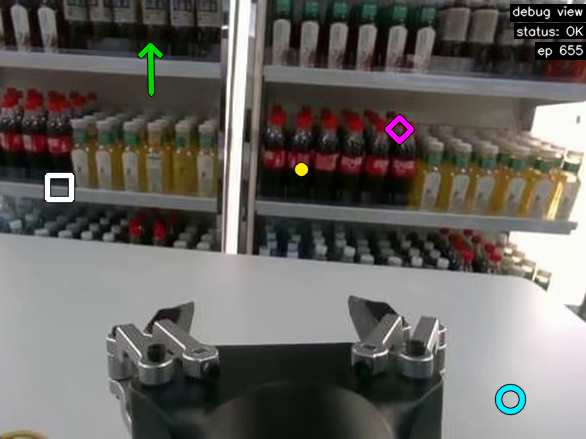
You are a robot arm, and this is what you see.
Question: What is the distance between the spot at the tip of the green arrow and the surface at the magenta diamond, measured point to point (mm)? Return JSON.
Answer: {"result_mm": 705}

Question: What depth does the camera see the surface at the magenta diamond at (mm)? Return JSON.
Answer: {"result_mm": 1100}

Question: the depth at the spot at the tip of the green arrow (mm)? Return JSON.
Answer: {"result_mm": 1033}

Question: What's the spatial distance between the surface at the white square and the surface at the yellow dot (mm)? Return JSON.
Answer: {"result_mm": 688}

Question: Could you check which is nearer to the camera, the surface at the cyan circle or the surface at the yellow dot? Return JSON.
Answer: {"result": "surface at the cyan circle"}

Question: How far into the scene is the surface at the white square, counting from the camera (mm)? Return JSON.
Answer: {"result_mm": 1075}

